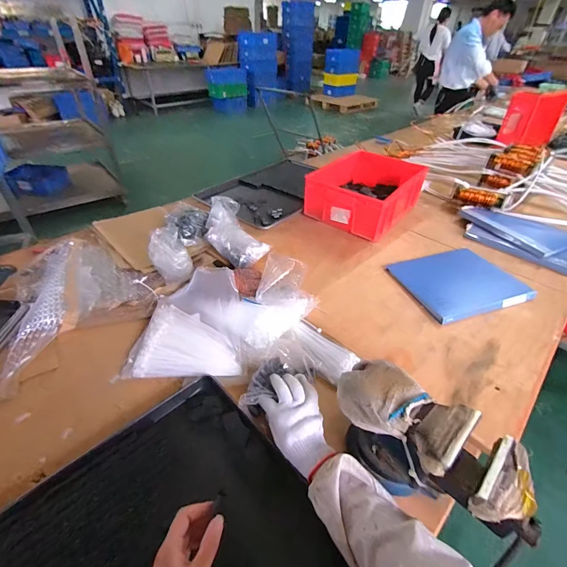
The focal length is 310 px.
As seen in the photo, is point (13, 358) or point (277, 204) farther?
point (277, 204)

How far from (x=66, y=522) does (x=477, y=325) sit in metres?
0.85

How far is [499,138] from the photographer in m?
1.85

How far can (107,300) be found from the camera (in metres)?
0.76

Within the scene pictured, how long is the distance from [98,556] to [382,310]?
0.67 metres

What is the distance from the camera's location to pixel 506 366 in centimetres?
66.1

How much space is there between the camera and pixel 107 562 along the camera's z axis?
42.4cm

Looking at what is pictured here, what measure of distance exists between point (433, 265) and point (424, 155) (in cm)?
95.0

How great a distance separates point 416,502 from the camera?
48.5 cm

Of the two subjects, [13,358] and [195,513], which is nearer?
[195,513]

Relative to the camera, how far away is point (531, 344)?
0.71 meters

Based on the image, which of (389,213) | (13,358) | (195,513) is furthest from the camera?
(389,213)

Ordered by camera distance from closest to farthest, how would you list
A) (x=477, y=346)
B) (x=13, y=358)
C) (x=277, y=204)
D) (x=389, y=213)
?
(x=13, y=358)
(x=477, y=346)
(x=389, y=213)
(x=277, y=204)

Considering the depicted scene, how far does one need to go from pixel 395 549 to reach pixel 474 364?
17.19 inches

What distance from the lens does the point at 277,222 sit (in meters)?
1.10

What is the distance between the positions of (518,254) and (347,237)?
0.54 meters

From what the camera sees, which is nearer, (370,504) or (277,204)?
(370,504)

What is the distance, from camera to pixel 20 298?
2.444ft

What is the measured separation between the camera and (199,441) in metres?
0.54

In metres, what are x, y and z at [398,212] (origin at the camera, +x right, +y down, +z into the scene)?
(0.422, -0.262, 1.141)

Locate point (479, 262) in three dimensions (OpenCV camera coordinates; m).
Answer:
(0.606, -0.065, 0.968)

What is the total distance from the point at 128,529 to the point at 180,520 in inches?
5.40

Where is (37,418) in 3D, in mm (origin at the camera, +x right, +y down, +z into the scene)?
(-443, 242, 572)
